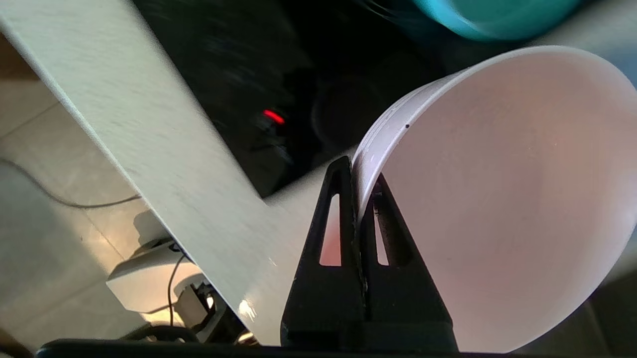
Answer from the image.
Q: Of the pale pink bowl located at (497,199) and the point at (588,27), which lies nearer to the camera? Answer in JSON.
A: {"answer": "pale pink bowl located at (497,199)"}
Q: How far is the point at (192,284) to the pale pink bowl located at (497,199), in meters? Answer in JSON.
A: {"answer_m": 1.063}
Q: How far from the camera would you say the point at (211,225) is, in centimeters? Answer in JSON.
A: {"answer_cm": 35.2}
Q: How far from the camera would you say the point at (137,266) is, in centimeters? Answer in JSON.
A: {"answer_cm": 101.6}
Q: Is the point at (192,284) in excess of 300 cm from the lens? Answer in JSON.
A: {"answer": false}
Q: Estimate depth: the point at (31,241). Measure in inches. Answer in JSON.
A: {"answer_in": 44.8}
